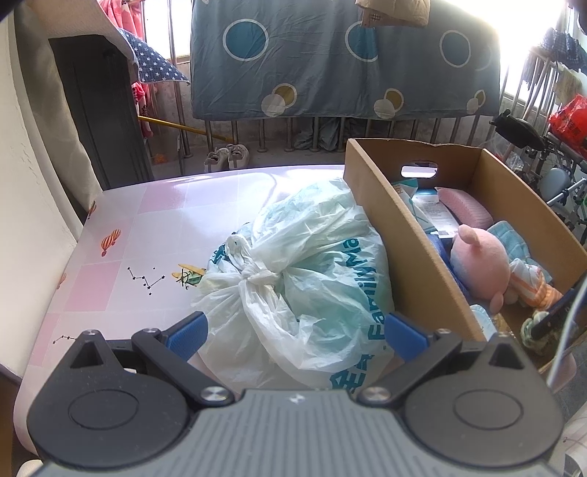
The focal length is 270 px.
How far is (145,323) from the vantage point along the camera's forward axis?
30.0 centimetres

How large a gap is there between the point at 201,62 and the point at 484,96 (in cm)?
156.5

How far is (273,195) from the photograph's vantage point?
0.48 metres

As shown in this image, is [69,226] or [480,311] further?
[69,226]

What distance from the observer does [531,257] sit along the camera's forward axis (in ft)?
1.06

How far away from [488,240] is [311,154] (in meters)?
1.32

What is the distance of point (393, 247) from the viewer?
274 mm

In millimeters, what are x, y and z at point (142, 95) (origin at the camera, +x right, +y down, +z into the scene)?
(-847, -841, 1136)

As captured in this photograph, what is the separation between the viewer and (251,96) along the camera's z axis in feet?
3.95

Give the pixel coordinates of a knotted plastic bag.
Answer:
(304, 278)

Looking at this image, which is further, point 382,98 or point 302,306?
point 382,98

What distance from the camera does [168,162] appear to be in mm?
1318

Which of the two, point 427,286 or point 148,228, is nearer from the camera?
point 427,286

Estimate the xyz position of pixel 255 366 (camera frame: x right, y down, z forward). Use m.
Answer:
(-0.037, 0.102, 0.221)

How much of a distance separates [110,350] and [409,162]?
0.47m

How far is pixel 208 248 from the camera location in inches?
15.39

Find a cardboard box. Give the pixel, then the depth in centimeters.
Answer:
(399, 235), 26.1 centimeters

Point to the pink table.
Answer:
(161, 217)

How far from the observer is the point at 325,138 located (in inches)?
57.10

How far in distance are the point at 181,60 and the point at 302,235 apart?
1402 millimetres
